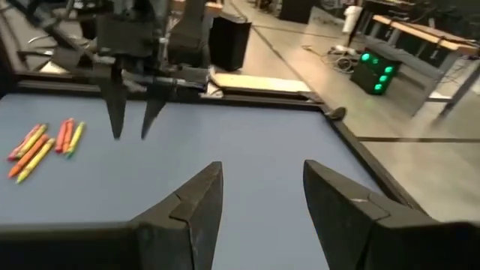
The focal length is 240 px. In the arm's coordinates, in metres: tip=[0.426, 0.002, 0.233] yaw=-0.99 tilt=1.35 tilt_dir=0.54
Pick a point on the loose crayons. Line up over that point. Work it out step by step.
Loose crayons: at (43, 146)
Where the gripper would land: below the picture
Offset right in the picture ≈ -0.293 m
Offset up in the picture ≈ 0.230 m
Picture right, in the arm's axes = (cos(yaw), sin(yaw)) = (cos(-0.99), sin(-0.99)) = (0.549, -0.836)
Picture up, in the arm's axes = (-sin(yaw), cos(yaw)) = (0.836, 0.549)
Move = offset right × picture right + offset up × picture up = -0.293 × (0.549, -0.836) + 0.230 × (0.836, 0.549) = (0.031, 0.371) m
New position = tip + move = (0.426, 0.002) + (0.031, 0.371) = (0.457, 0.373) m
Distance to move = √(0.031² + 0.371²) = 0.372 m
Lined up before the move (within 0.02 m)? 0.372 ≥ 0.02, so no
